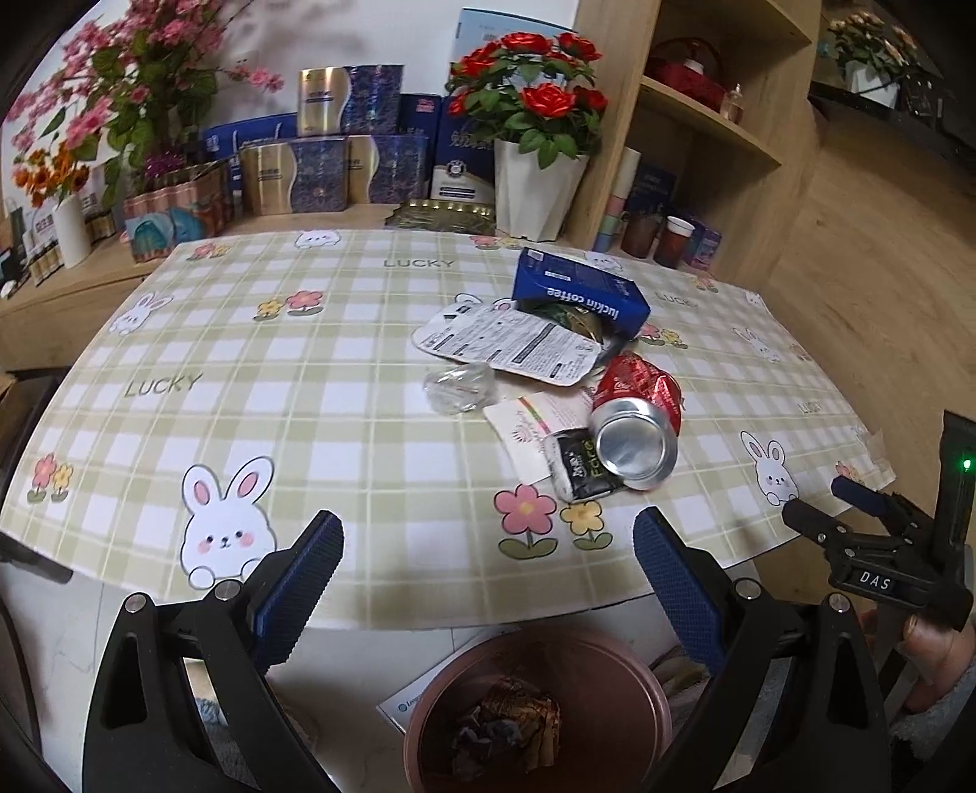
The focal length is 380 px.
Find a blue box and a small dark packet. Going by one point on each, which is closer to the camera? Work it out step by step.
Blue box: pixel (418, 116), depth ≈ 62.8 cm
Small dark packet: pixel (581, 477), depth ≈ 24.1 cm
Comparison: 24.1 < 62.8
Closer to the camera: small dark packet
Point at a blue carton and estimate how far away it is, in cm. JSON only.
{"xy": [543, 276], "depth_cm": 36.8}
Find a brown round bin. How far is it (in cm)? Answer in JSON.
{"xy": [615, 711], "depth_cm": 31.8}
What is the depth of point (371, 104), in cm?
54.4
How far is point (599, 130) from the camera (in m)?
0.530
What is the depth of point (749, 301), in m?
0.674
